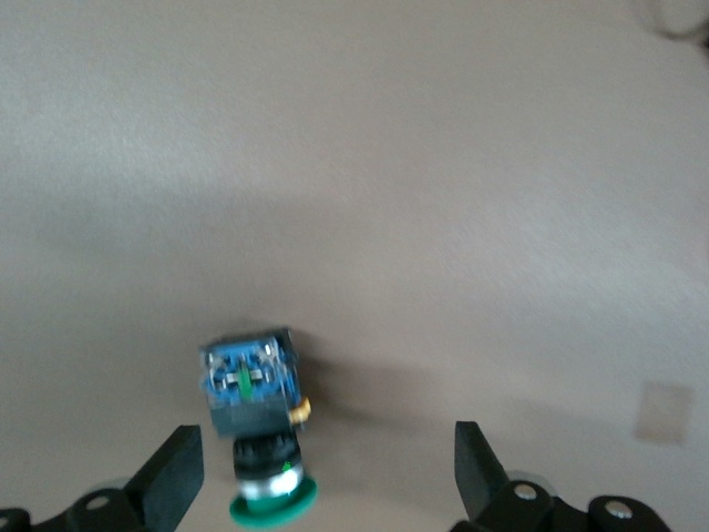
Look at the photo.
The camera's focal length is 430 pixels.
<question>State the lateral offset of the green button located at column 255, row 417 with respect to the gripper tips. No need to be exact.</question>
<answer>For the green button located at column 255, row 417: 3 cm to the left.</answer>
